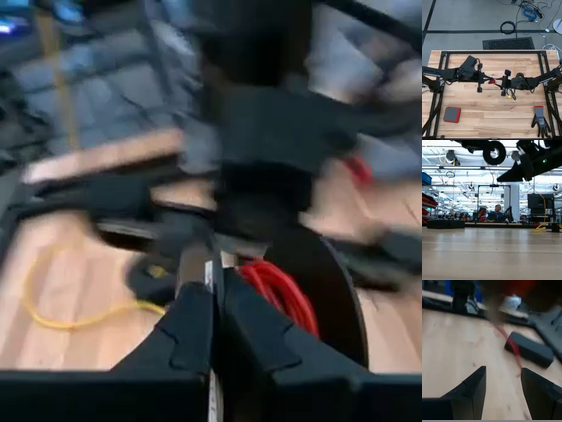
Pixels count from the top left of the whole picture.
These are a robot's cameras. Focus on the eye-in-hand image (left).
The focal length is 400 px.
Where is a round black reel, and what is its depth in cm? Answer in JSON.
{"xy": [330, 277], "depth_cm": 12.5}
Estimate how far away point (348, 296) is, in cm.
11.8
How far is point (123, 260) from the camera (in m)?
0.519
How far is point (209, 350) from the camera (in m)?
0.067
